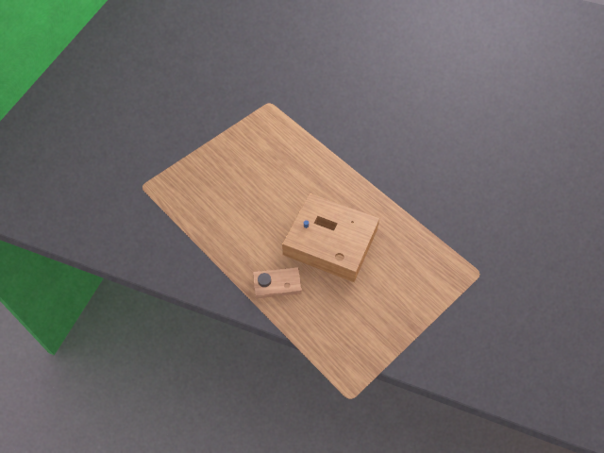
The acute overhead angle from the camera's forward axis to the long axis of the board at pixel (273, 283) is 82 degrees.
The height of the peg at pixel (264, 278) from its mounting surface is 0.010 meters.
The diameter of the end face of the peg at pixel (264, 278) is 0.024 meters.
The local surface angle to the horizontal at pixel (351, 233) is 0 degrees.
